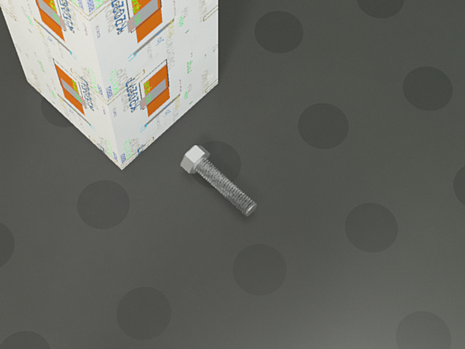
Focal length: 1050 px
How far is the bolt @ (216, 179) from me, looking through this camera, in millimeters? Roughly is fine. Digits only.
Answer: 496
Is it pixel (230, 120) or pixel (55, 21) that's farther from the camera?
Answer: pixel (230, 120)
Can you tell how far pixel (218, 255) is from the camera, in millimeters? Roughly is fine. Digits only.
Answer: 491
Pixel (165, 181) closer than 400 millimeters to the lens? (yes/no)
Answer: no
Say the depth of pixel (270, 209). Use millimeters. Roughly is fine. Digits only.
Answer: 501
distance from camera to pixel (330, 50), in millimeters? Roughly is fine. Digits only.
Answer: 535
